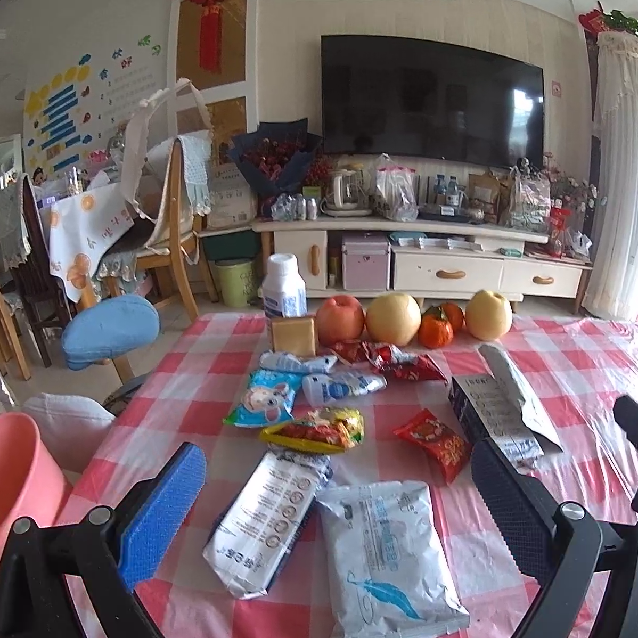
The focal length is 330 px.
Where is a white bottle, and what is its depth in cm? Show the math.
Position in the image: (284, 287)
Opposite edges: (282, 253), (285, 316)
Span in the image = sqrt((285 - 282)^2 + (316 - 253)^2) = 63 px
Actual span: about 8.5 cm
Distance from the camera = focal length * actual span / span in the image = 330 * 8.5 / 63 = 44.5 cm
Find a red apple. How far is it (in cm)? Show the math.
Position in the image: (340, 318)
Opposite edges: (333, 296), (345, 339)
Span in the image = sqrt((345 - 333)^2 + (339 - 296)^2) = 45 px
Actual span: about 6.5 cm
Distance from the camera = focal length * actual span / span in the image = 330 * 6.5 / 45 = 47.7 cm
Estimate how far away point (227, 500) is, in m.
0.263
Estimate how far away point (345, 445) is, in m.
0.268
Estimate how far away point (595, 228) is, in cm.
136.0
